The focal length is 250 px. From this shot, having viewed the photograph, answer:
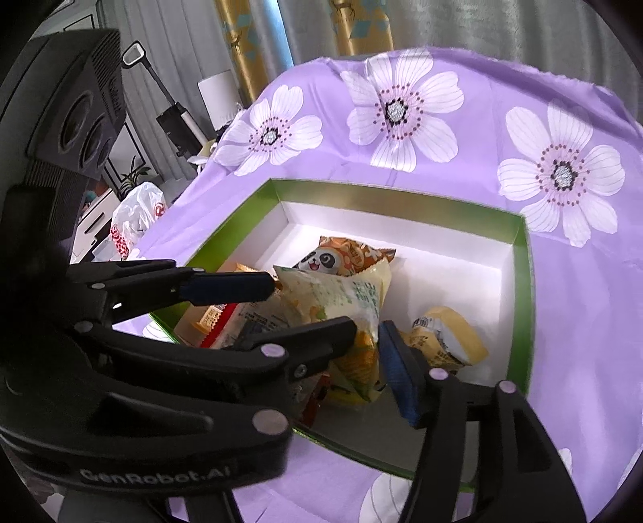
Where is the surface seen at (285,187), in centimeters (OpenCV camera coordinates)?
(-4.1, -8.5, 26.6)

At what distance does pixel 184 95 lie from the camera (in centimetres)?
105.0

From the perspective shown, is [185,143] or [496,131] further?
[185,143]

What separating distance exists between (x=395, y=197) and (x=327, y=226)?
0.317ft

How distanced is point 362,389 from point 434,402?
58mm

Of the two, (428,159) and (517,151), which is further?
(428,159)

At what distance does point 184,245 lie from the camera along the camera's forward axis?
1.082ft

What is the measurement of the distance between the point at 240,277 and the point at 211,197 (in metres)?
0.340

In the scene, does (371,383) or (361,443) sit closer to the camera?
(371,383)

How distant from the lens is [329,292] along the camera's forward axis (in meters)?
0.122

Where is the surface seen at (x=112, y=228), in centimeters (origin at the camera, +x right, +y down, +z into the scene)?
(-67.3, -11.0, 57.1)

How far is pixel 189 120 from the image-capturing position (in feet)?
3.185

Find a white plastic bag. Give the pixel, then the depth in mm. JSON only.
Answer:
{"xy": [133, 217], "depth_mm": 593}

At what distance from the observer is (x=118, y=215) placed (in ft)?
1.852

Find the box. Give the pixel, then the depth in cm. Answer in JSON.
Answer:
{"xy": [522, 281], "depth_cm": 13.2}

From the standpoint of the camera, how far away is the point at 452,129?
304 mm

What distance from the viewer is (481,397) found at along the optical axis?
6.1cm

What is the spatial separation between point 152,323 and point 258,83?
1.053m

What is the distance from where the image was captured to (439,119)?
0.309 meters
